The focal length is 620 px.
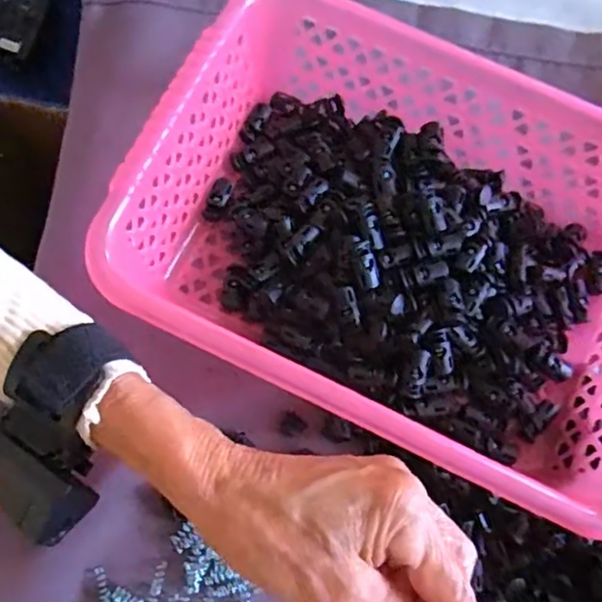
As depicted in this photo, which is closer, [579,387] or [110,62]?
[579,387]

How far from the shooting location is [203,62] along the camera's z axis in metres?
0.347

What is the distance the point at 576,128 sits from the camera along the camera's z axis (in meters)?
0.376

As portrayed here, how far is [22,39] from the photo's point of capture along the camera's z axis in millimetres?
733

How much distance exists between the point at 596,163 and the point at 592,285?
7.4 centimetres

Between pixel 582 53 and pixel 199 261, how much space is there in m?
0.312

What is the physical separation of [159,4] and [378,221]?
230 mm

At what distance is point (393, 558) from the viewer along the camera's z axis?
22.3 cm

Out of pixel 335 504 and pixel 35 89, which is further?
pixel 35 89

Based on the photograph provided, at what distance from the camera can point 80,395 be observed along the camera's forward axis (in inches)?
9.32

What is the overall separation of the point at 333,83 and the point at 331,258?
12.1cm

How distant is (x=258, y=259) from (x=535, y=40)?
260mm

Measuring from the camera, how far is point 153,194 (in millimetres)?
337

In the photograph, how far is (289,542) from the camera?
218mm

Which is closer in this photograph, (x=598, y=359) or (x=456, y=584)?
(x=456, y=584)

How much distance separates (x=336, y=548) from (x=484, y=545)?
16.6 centimetres

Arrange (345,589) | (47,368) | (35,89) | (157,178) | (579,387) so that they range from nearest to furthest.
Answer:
(345,589) < (47,368) < (157,178) < (579,387) < (35,89)

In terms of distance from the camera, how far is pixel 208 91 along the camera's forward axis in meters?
0.356

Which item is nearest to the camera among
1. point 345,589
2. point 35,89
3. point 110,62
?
point 345,589

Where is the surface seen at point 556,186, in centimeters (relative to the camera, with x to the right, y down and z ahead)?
(15.6, -7.0, 40.5)

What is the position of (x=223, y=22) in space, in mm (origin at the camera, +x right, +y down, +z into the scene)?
(-45, -155, 353)

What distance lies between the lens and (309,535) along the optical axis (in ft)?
0.718

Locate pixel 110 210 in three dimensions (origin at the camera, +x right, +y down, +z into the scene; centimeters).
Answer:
(-9.8, -4.6, 31.1)
